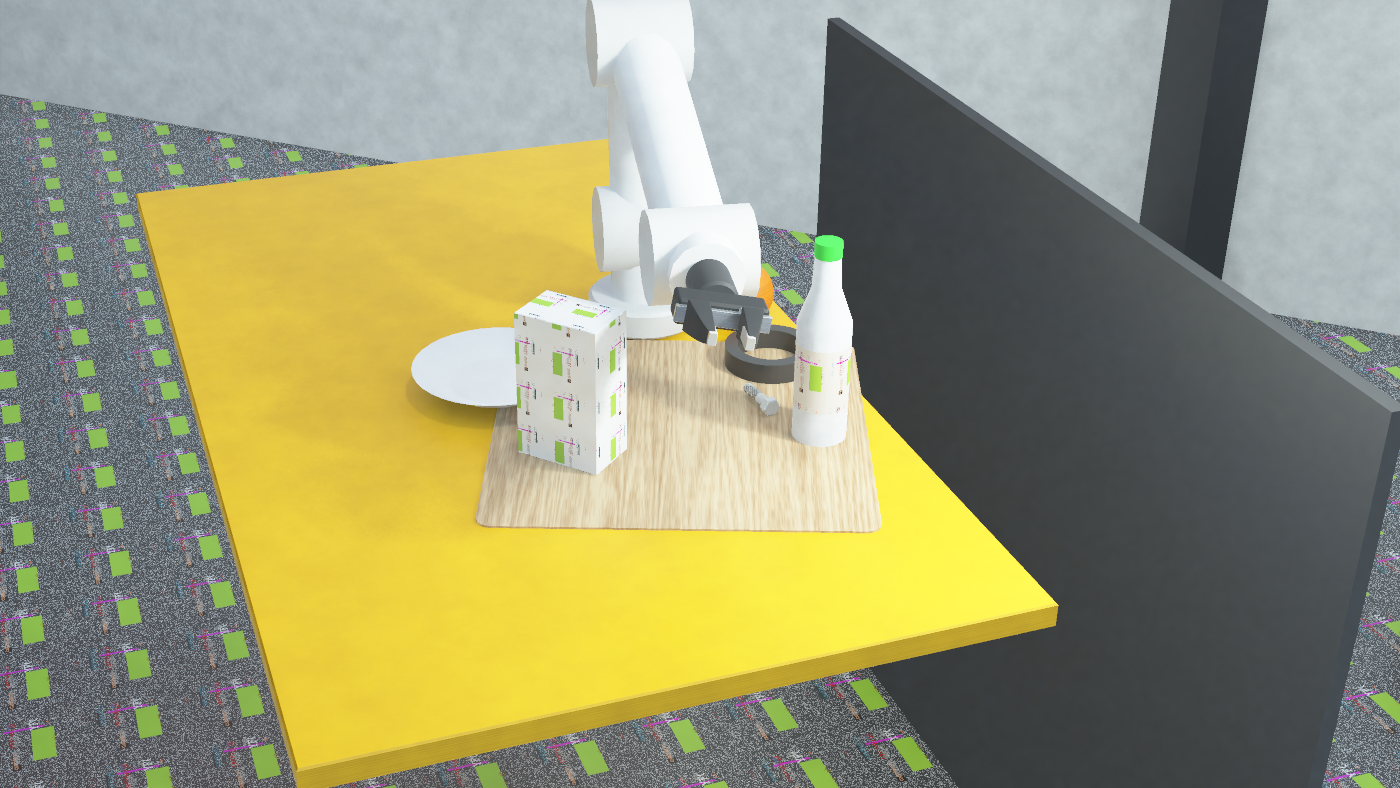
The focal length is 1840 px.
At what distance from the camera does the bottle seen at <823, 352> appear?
I'd say 1.95 meters.
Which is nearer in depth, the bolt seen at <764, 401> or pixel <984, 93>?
The bolt seen at <764, 401>, I think.
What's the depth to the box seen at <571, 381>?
Maybe 1.90 meters.
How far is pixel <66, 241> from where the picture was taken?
It's about 4.63 meters away.
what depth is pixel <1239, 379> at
Roughly 2.01 meters from the viewpoint.
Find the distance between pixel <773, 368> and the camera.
Approximately 2.12 meters.
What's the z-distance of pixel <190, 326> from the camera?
It's roughly 2.24 meters from the lens.
